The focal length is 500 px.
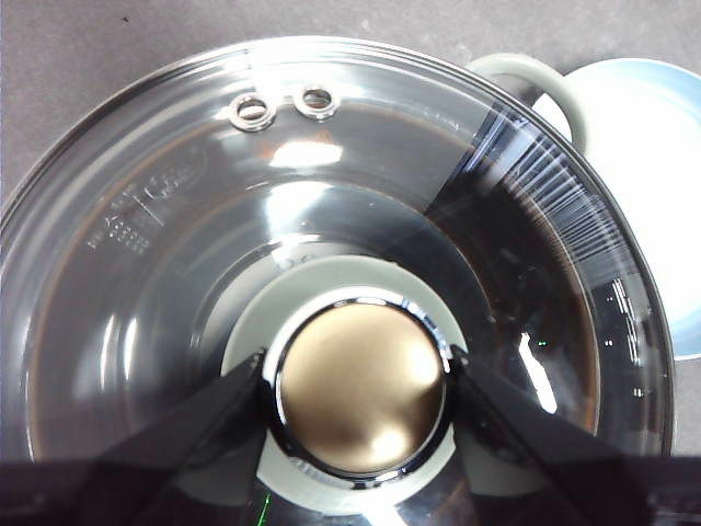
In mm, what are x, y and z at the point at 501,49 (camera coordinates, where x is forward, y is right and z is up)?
(353, 100, 151)

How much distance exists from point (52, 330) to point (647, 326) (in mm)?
195

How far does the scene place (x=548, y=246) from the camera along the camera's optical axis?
7.09 inches

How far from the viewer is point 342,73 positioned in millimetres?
165

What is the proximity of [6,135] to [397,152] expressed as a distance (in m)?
0.268

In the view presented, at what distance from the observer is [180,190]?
166 millimetres

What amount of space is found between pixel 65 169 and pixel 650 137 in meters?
0.363

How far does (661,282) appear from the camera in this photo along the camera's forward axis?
0.339 metres

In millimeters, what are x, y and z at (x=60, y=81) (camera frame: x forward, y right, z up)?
(315, -188, 115)

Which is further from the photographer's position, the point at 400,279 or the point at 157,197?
the point at 157,197

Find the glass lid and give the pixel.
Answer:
(330, 164)

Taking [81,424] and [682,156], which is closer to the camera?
[81,424]

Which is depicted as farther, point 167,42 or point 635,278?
point 167,42

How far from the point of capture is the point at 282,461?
124 millimetres

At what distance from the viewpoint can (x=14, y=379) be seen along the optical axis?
5.70 inches

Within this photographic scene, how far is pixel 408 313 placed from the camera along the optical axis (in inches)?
4.45

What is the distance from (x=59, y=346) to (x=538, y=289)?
16.1cm

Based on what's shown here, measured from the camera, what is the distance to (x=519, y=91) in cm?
34.2
